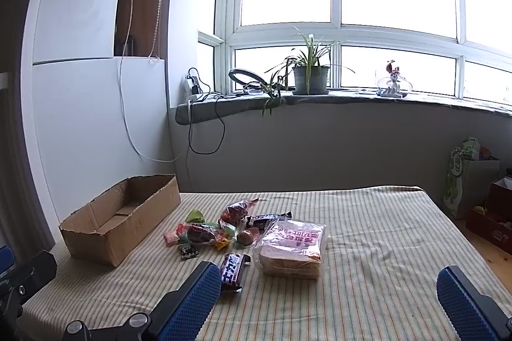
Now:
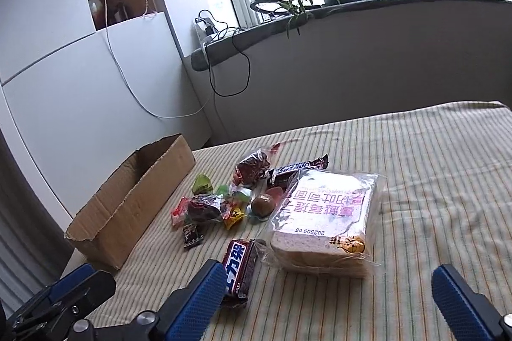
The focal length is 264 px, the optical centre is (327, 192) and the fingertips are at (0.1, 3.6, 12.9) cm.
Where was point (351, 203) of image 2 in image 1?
[311, 236]
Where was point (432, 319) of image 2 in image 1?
[360, 301]
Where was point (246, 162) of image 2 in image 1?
[233, 207]
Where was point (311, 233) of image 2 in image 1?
[287, 249]
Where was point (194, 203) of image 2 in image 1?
[195, 227]
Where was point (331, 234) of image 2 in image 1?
[300, 250]
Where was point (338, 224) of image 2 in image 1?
[303, 246]
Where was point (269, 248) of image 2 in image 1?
[255, 259]
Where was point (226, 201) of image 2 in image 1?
[217, 231]
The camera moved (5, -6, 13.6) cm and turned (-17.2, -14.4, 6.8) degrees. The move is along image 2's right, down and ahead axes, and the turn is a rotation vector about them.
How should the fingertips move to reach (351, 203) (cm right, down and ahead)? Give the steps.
Same point in image 1: (311, 236)
Lens distortion: small
With the camera's turn undone = (311, 236) rotated by (17.2, 14.4, -6.8) degrees = (379, 154)
Shift in y = 154 - 203 = -49 px
Pixels from centre = 154 - 192 = -38 px
Depth = (focal length * move down - pixels from centre * move ahead) / shift = (264 * (-6) - (-38) * 13.6) / (-49) = (-1584 - (-516.8)) / (-49) = -1067.2 / (-49) = 21.8 cm
Right of the camera = (x - centre x) * depth / focal length = (351 - 327) * 21.8 / 264 = 2.0 cm
Down from the camera = (y - centre y) * depth / focal length = (203 - 192) * 21.8 / 264 = 0.9 cm
Offset = (right, down, depth) - fingertips = (2.0, 0.9, 21.8) - (0.1, 3.6, 12.9) = (1.9, -2.7, 8.9) cm
Between the fingers? no
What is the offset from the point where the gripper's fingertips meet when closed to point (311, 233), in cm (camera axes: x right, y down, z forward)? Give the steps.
Same point in image 1: (287, 249)
Lens distortion: small
With the camera's turn undone = (287, 249) rotated by (17.2, 14.4, -6.8) degrees = (356, 169)
Shift in y = 169 - 233 = -64 px
Pixels from centre = 169 - 192 = -23 px
Depth = (focal length * move down - pixels from centre * move ahead) / shift = (264 * (-6) - (-23) * 13.6) / (-64) = (-1584 - (-312.8)) / (-64) = -1271.2 / (-64) = 19.9 cm
Right of the camera = (x - centre x) * depth / focal length = (311 - 327) * 19.9 / 264 = -1.2 cm
Down from the camera = (y - centre y) * depth / focal length = (233 - 192) * 19.9 / 264 = 3.1 cm
Offset = (right, down, depth) - fingertips = (-1.2, 3.1, 19.9) - (0.1, 3.6, 12.9) = (-1.3, -0.5, 7.0) cm
Between the fingers? no
